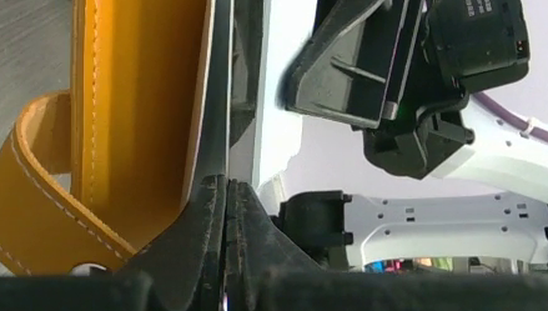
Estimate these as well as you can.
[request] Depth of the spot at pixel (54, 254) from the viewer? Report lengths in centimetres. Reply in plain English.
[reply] Relative to the camera, the spot at pixel (54, 254) sits at a depth of 12.7 cm.
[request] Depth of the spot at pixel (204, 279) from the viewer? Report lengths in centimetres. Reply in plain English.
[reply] Relative to the camera, the spot at pixel (204, 279) sits at a depth of 7.7 cm.
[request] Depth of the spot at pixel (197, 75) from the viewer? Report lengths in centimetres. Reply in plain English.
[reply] Relative to the camera, the spot at pixel (197, 75) sits at a depth of 14.2 cm.
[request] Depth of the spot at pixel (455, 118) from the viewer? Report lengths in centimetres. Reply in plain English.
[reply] Relative to the camera, the spot at pixel (455, 118) sits at a depth of 41.2 cm.
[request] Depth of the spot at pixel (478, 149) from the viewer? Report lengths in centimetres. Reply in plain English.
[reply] Relative to the camera, the spot at pixel (478, 149) sits at a depth of 42.7 cm.
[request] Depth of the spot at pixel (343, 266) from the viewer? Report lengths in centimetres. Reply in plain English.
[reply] Relative to the camera, the spot at pixel (343, 266) sits at a depth of 56.6 cm.
